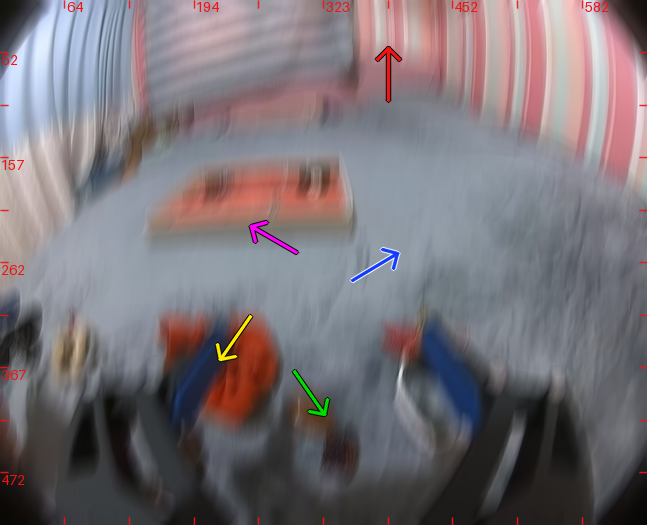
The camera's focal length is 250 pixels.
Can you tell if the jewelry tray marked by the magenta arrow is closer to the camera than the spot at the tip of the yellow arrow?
No
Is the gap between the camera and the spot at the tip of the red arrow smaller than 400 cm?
Yes
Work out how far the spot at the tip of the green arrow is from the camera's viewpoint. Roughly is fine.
15 cm
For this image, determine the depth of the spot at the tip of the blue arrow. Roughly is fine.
30 cm
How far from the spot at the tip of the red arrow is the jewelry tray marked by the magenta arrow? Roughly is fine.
209 cm
